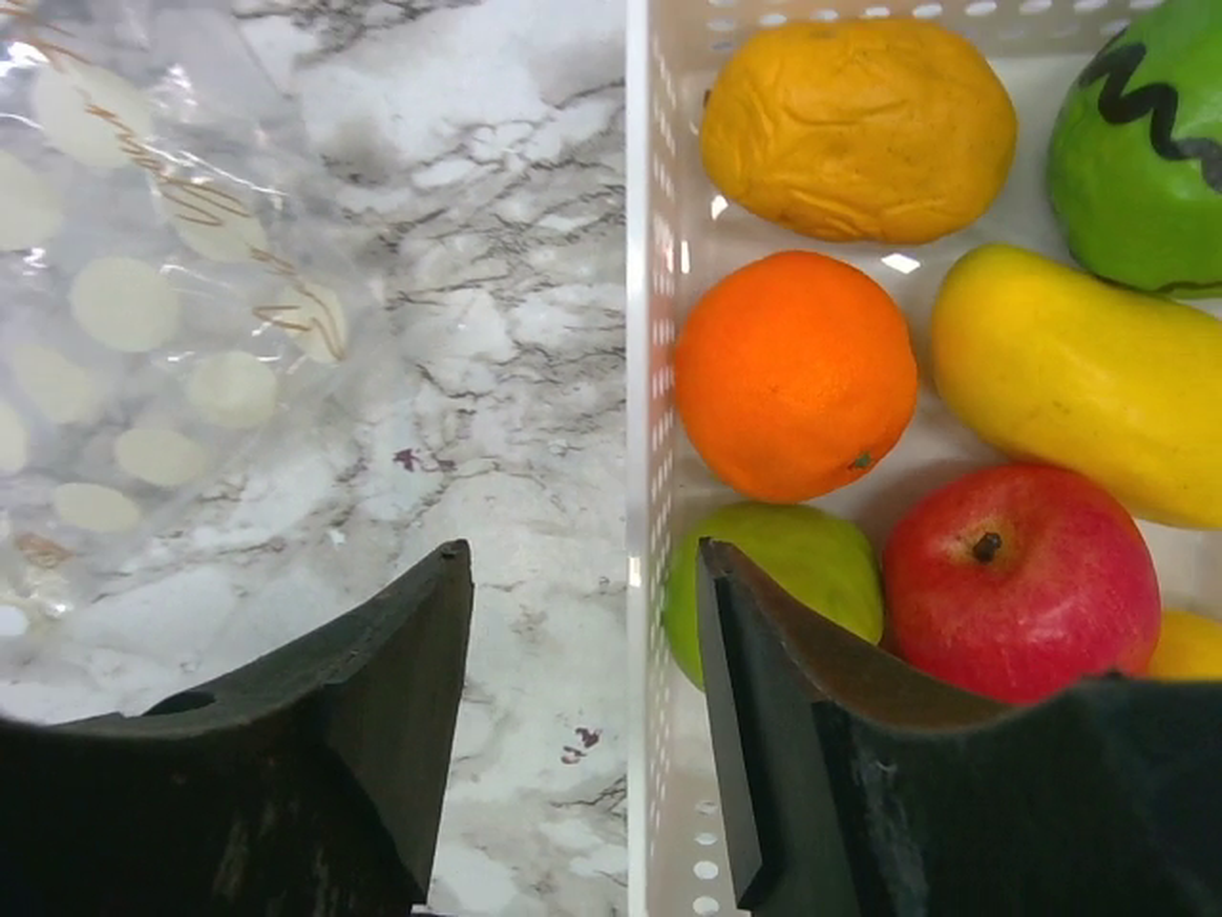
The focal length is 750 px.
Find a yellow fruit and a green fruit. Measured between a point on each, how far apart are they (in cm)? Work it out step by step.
Yellow fruit: pixel (1072, 371), depth ≈ 21.1 cm
Green fruit: pixel (821, 558), depth ≈ 22.6 cm
Gap across the image ≈ 8.7 cm
Depth gap = 22.6 - 21.1 = 1.5 cm
Total distance = √(gap across the image² + depth gap²) = √(8.7² + 1.5²) = 8.8 cm
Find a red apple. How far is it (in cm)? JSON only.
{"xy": [1020, 581], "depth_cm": 20.5}
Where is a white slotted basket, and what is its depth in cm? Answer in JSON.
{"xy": [690, 237], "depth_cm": 27.0}
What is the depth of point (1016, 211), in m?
0.25
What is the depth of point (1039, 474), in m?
0.22
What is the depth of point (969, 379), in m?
0.22
